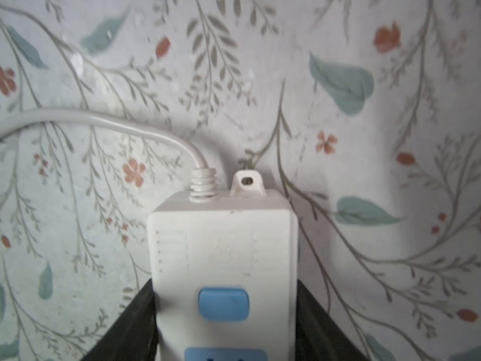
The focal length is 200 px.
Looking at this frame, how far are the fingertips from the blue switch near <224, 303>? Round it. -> 1 inch.
